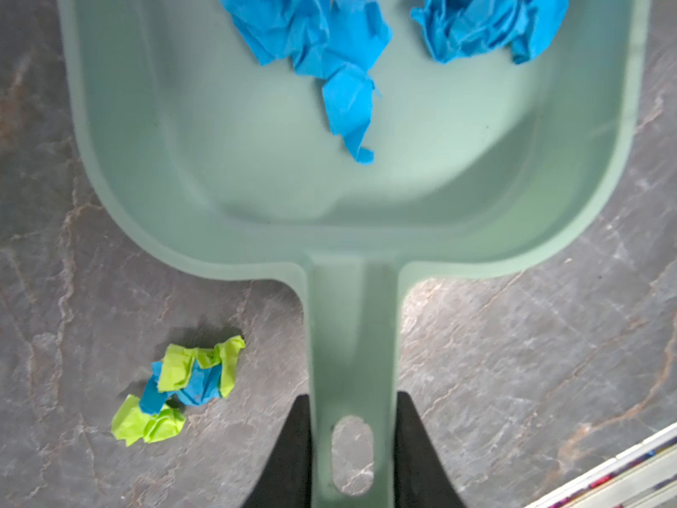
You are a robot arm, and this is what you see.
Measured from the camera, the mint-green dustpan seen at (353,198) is 10.5 centimeters away.
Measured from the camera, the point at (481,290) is 12.1 centimeters away.
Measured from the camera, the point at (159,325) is 12.5 centimeters away.
